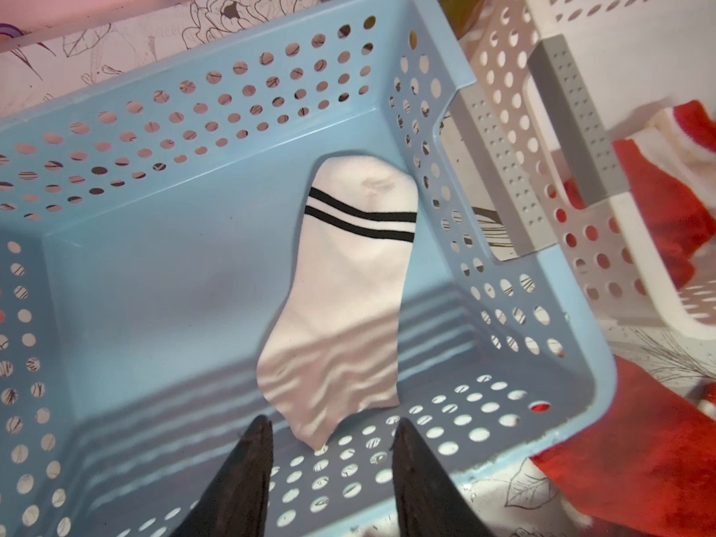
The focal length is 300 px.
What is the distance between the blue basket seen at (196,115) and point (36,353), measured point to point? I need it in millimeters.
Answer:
about 171 mm
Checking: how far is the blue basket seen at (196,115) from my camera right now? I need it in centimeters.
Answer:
about 17.0 cm
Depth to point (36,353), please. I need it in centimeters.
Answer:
about 17.3 cm
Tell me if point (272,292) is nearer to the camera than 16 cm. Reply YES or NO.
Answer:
NO
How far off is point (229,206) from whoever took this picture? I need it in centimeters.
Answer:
about 21.2 cm
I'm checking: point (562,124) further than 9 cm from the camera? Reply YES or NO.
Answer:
YES
